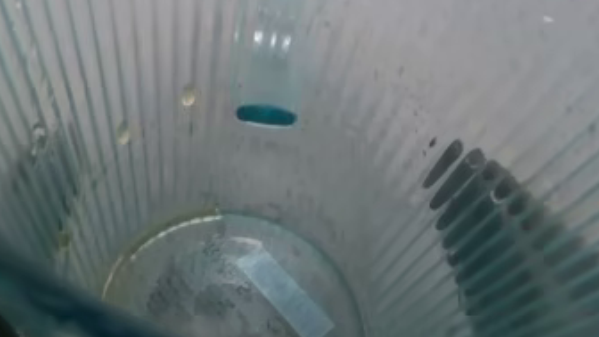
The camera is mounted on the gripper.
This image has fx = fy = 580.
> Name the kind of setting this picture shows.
inside a ribbed, see-through container
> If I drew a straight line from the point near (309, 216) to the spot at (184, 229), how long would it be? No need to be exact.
Around 3 cm.
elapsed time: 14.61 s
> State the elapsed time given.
14.61 s
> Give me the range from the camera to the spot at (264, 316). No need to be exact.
Around 14 cm.
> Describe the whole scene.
The view looks down into a translucent, greenish-grey container with ribbed walls and a rounded base. A dark teal oval shows on the far wall, and a pale strip lies across the base. Dark shapes appear at the right, and there are small spots on the walls.
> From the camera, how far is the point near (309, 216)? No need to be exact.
Around 16 cm.
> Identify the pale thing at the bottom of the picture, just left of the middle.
a pale, straight-edged strip
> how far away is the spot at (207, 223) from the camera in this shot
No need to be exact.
Around 15 cm.
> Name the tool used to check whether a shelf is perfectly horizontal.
a spirit level
